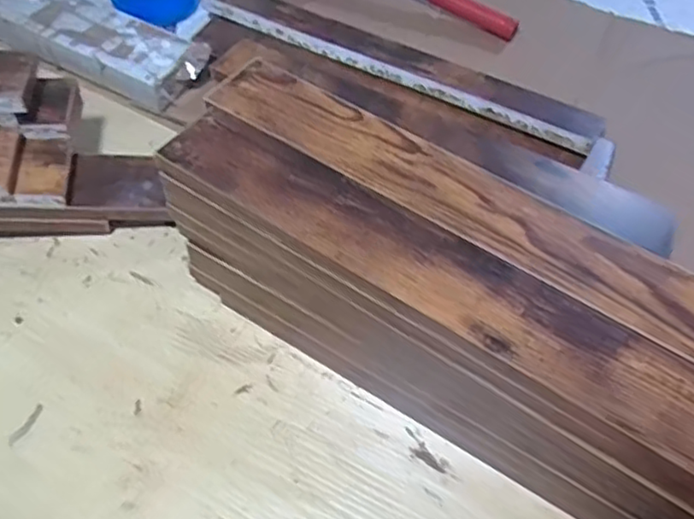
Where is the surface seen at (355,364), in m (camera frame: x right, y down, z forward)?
(0.007, 0.076, 0.481)

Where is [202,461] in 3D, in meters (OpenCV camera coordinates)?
(-0.102, 0.142, 0.474)

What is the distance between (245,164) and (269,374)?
0.166m

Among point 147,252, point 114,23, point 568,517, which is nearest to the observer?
point 568,517

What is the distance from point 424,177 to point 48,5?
0.522m

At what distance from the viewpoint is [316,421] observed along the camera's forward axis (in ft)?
1.613

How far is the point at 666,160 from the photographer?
100.7 centimetres

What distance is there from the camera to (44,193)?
0.537 metres

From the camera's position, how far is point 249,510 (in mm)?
455

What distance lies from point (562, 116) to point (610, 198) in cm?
10.9

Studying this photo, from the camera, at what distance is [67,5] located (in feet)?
2.399

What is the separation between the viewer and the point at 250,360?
0.519m

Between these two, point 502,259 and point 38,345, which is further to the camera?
point 38,345

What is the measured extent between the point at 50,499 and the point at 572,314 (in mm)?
359

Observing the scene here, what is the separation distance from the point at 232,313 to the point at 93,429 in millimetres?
133

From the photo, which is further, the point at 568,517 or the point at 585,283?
the point at 568,517

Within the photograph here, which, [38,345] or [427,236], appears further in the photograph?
[38,345]

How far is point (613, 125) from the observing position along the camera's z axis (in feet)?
3.310

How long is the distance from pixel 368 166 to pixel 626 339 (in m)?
0.194

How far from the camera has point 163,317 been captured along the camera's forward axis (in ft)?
1.780

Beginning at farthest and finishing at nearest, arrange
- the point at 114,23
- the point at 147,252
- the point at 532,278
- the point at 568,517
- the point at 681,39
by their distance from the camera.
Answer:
the point at 681,39 → the point at 114,23 → the point at 147,252 → the point at 568,517 → the point at 532,278

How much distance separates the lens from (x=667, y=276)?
1.322 ft

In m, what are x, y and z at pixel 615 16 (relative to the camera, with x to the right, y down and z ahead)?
(0.347, -0.314, 0.846)
